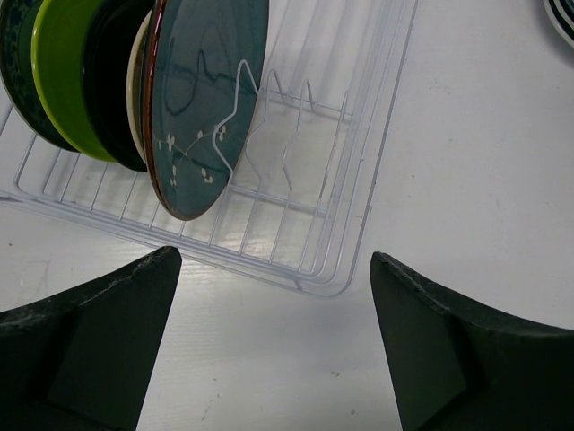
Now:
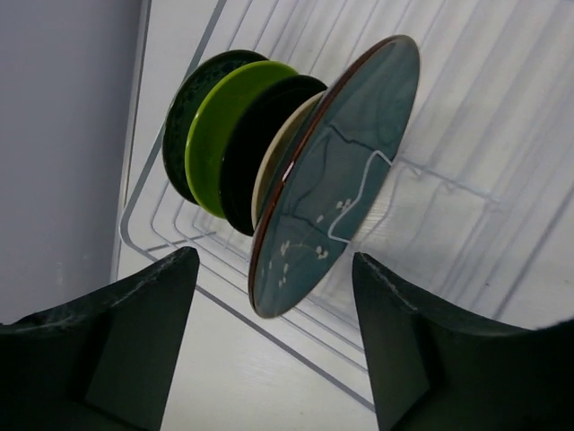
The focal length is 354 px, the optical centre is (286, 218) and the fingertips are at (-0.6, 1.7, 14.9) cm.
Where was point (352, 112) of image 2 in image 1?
out of view
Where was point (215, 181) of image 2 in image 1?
[80, 106]
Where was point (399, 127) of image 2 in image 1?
[258, 51]
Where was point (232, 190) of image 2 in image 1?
[102, 116]
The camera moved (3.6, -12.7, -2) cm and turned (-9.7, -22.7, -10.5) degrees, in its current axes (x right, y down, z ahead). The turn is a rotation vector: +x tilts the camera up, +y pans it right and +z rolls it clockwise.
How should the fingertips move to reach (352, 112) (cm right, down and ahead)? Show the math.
In image 1: out of view, so can't triangulate
Depth by eye ≈ 19.3 cm
Right of the camera = (x - centre x) × depth / focal length = (352 - 286) × 19.3 / 354 = 3.6 cm
Down from the camera = (y - centre y) × depth / focal length = (112 - 218) × 19.3 / 354 = -5.8 cm
From the fingertips = (right, down, depth) - fingertips = (3.6, -5.8, 19.3) - (-0.6, 1.7, 14.9) = (4.2, -7.5, 4.4) cm
Would the fingertips close on that exact spot? no
